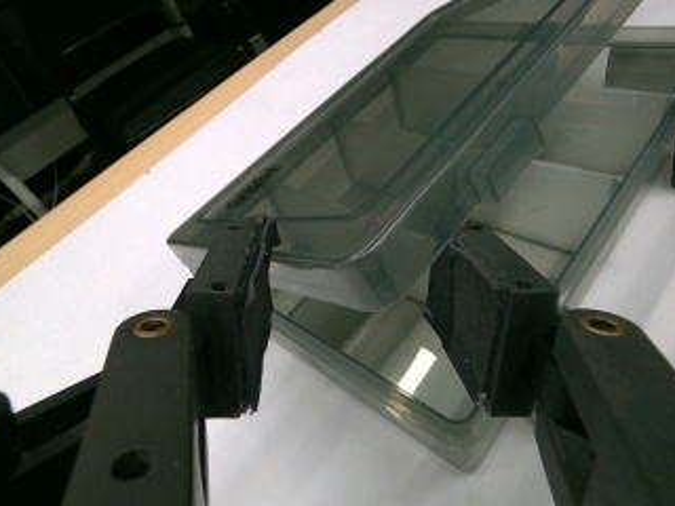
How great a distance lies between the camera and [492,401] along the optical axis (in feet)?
0.278

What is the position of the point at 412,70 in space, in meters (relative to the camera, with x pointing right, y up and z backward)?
(0.039, 0.095, -0.240)

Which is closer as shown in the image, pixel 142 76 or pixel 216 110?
pixel 216 110

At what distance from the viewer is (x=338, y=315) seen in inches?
7.50

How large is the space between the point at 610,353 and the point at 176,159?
0.322 m

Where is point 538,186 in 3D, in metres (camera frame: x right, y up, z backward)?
(0.073, 0.024, -0.169)

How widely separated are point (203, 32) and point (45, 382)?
149.9 centimetres

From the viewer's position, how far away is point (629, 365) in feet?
0.212

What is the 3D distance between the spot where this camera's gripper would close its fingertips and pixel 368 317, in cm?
8.0

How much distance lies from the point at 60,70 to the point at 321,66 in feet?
2.618

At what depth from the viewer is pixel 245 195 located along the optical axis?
7.68 inches

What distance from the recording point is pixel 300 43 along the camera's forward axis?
0.478 m

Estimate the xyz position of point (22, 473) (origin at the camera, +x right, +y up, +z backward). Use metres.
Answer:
(-0.042, -0.029, -0.059)

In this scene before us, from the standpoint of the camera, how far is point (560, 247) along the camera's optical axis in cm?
18.3

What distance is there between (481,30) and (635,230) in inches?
4.98

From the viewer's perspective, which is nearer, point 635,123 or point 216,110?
point 635,123

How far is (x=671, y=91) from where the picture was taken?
0.166m

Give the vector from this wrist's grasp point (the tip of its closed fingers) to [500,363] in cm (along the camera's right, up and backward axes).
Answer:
(2.3, -1.8, 3.0)

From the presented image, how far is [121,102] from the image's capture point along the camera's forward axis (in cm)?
107.6

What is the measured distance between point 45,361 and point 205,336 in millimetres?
200

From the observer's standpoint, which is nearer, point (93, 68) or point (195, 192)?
point (195, 192)

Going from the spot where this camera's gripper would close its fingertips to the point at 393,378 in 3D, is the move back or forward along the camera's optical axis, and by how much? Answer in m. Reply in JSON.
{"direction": "forward", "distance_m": 0.056}

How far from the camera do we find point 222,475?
162mm

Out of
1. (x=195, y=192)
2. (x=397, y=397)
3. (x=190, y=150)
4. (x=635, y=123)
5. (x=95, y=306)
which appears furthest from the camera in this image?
(x=190, y=150)

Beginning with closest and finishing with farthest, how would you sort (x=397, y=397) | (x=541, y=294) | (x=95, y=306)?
(x=541, y=294) → (x=397, y=397) → (x=95, y=306)

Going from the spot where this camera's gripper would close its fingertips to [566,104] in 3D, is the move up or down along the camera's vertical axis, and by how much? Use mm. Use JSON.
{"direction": "up", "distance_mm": 64}

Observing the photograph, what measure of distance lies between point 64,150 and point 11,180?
18.6cm
